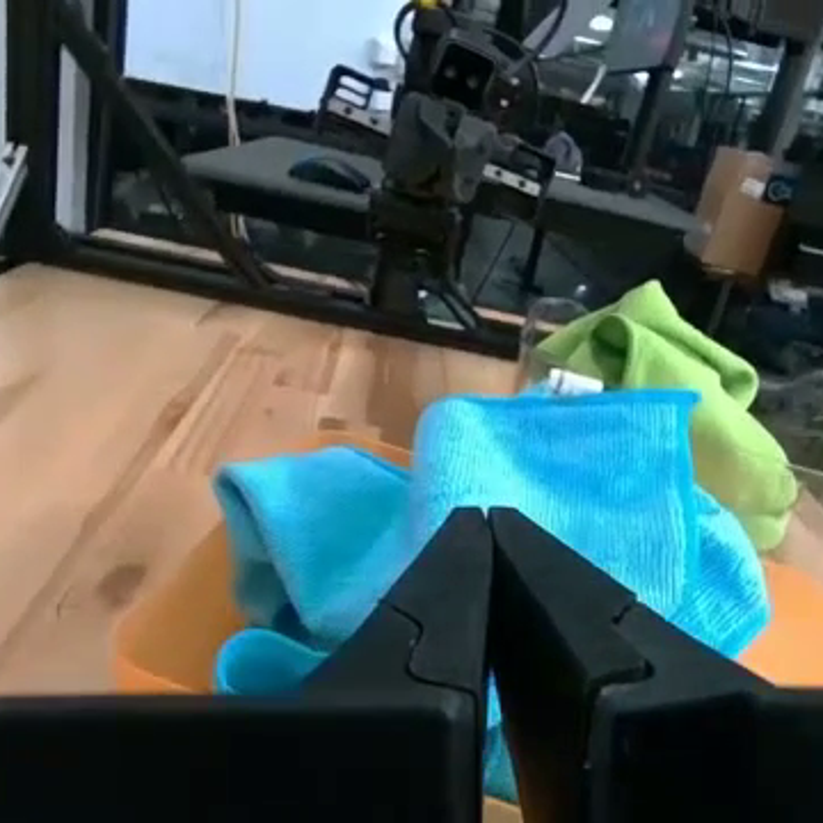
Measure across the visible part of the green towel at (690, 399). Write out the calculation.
Real size ≈ 16.2 cm
Endpoints: (595, 313), (797, 495)
Size in pixels = √((797 - 595)² + (495 - 313)²) = 272 px
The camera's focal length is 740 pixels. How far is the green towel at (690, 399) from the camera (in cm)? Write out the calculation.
Depth = focal length · real size / size in pixels = 740 · 16.2 / 272 = 44.1 cm
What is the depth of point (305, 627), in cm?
24.4
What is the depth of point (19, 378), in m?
0.498
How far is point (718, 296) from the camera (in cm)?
247.3
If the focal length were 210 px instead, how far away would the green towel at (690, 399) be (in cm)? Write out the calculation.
Depth = focal length · real size / size in pixels = 210 · 16.2 / 272 = 12.5 cm
